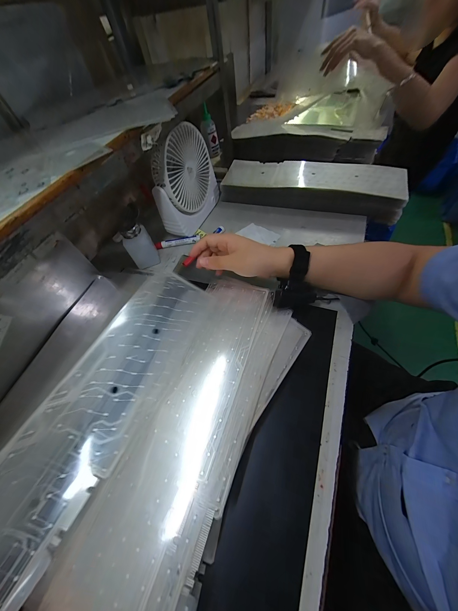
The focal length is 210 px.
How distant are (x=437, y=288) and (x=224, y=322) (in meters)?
0.296

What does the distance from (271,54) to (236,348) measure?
164.7cm

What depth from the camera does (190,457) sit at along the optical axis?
24.9cm

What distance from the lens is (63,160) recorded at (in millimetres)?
258

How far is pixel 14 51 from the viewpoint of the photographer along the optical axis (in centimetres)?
36.5

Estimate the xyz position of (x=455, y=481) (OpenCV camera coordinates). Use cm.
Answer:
(27.5, 21.4, 25.4)

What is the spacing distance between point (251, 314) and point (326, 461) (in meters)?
0.217

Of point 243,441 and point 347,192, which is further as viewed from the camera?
point 347,192

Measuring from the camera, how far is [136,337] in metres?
0.312

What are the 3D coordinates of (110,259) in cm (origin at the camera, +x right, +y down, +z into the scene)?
(-30.6, -11.7, 53.9)

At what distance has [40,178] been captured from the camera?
0.237m

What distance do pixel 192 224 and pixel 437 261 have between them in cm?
46.9

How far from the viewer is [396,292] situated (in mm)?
341

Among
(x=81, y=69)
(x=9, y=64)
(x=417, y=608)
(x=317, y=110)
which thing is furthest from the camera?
(x=317, y=110)

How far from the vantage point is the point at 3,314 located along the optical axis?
34.3cm

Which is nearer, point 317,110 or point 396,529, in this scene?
point 396,529

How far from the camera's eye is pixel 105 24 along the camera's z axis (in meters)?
0.466

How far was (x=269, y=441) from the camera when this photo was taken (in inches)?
11.17

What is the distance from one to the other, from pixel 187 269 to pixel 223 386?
0.975 ft

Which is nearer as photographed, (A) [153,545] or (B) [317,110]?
(A) [153,545]

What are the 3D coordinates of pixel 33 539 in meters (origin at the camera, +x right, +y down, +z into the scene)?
(-0.202, 0.241, 0.216)

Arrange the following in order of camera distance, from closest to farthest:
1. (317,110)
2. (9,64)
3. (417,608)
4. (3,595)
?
(3,595), (417,608), (9,64), (317,110)

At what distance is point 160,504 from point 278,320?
0.907 feet
